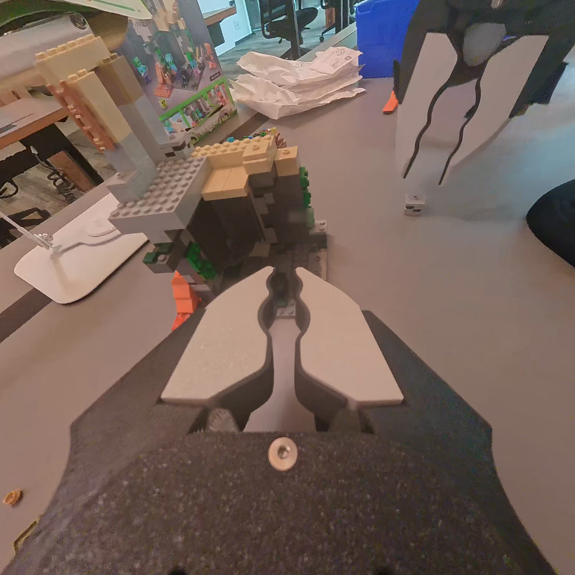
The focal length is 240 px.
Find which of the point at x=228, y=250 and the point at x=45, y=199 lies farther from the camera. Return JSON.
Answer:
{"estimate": "point at x=45, y=199"}
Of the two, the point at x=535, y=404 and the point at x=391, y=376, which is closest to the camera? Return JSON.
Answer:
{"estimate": "point at x=391, y=376"}
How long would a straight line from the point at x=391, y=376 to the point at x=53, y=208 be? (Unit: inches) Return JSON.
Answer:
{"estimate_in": 113.2}
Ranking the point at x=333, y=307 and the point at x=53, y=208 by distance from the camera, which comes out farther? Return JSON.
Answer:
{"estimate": "point at x=53, y=208"}
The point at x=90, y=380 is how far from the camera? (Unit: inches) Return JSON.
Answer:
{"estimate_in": 7.7}
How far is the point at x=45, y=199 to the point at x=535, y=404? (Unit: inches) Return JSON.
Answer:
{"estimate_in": 125.6}
